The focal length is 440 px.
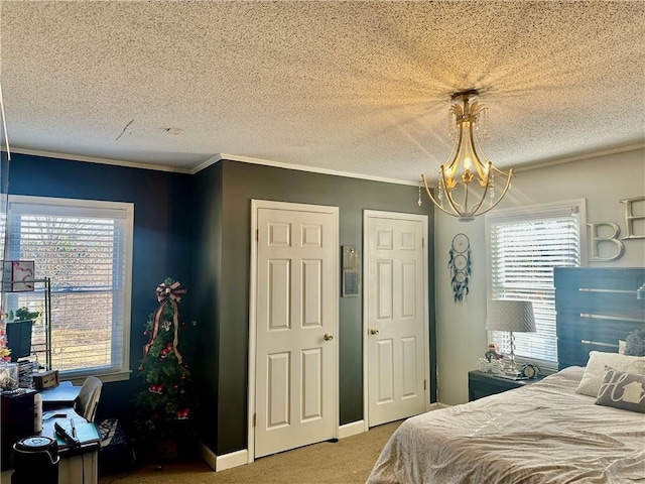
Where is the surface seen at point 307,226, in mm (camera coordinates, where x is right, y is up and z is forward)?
(-132, 141, 4012)

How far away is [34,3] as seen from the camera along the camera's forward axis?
1491 millimetres

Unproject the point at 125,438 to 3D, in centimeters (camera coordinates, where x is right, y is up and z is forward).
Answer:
(-151, -150, 341)

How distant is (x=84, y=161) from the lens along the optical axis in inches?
146

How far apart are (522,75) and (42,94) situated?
7.81 ft

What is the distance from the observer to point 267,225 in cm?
379

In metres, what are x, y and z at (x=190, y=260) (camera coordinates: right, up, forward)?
(-1.23, -0.17, 4.15)

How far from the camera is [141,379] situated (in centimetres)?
387

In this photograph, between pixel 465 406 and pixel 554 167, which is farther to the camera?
pixel 554 167

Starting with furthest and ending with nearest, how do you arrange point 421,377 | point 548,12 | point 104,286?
point 421,377 > point 104,286 > point 548,12

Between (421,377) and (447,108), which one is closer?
(447,108)

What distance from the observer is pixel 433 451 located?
2.25 m

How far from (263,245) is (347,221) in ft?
3.06

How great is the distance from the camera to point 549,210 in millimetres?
3871

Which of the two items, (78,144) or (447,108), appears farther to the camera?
(78,144)

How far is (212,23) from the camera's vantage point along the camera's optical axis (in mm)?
1617

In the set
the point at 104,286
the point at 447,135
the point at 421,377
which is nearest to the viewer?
the point at 447,135

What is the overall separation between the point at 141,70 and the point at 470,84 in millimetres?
1540

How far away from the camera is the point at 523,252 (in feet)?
13.4

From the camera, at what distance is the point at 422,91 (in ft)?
7.37

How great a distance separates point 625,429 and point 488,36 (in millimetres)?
2030

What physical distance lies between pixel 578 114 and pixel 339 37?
1717 millimetres

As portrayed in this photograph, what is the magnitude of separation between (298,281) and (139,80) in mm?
2230
